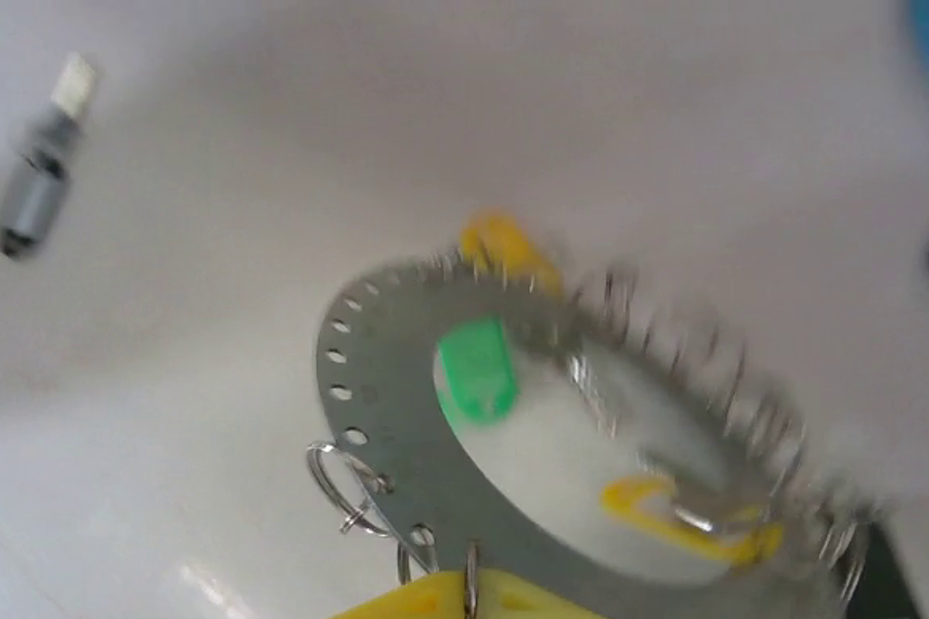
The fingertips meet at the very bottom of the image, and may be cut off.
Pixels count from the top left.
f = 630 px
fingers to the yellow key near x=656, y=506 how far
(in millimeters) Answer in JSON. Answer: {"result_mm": 121}
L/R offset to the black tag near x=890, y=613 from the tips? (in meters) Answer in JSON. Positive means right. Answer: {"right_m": 0.122}
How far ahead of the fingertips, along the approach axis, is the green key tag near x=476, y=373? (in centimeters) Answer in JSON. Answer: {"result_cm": 11.4}
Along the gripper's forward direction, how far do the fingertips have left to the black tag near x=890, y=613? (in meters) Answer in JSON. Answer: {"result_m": 0.062}
